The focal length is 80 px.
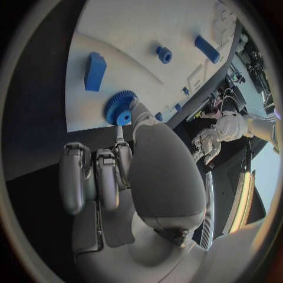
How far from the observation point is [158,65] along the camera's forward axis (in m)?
0.09

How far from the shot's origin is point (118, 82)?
89 millimetres

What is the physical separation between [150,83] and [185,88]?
0.463ft

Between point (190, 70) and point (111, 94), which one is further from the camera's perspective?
point (190, 70)

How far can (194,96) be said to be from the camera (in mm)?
293

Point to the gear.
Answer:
(120, 107)

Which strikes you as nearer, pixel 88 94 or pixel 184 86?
pixel 88 94

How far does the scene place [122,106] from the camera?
0.11 metres

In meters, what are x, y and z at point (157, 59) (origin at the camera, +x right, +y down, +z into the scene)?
(0.023, -0.084, 0.080)

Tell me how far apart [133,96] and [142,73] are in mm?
31

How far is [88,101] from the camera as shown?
8.6 centimetres

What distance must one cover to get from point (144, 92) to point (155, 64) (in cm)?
4.8

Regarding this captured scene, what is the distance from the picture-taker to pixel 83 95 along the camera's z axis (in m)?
0.08

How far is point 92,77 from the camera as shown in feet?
0.16

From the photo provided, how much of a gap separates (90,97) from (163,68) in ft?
0.36

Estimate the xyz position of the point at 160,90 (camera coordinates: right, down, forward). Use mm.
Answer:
(43, -84, 148)

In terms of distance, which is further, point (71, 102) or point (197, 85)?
point (197, 85)

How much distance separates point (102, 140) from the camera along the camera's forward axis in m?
0.20
